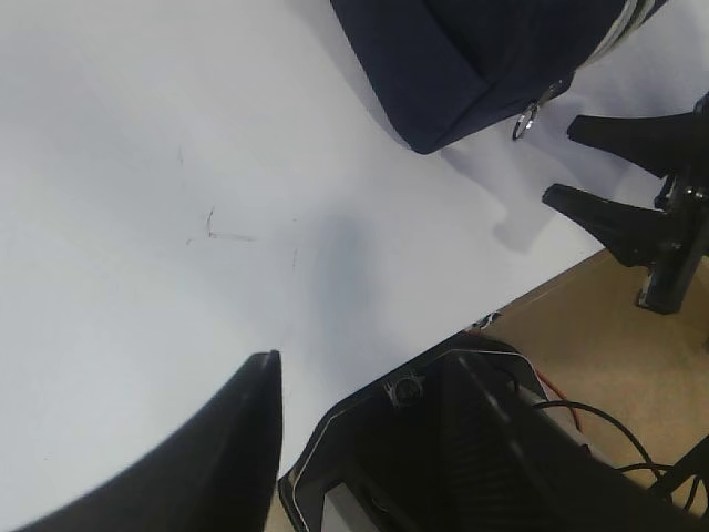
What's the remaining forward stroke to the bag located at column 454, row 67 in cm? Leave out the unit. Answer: 24.6
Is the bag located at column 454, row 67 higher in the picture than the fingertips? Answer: yes
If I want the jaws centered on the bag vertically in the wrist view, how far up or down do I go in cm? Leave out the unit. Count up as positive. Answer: 5.9
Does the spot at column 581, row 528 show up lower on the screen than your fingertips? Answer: yes
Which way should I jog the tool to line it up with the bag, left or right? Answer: right
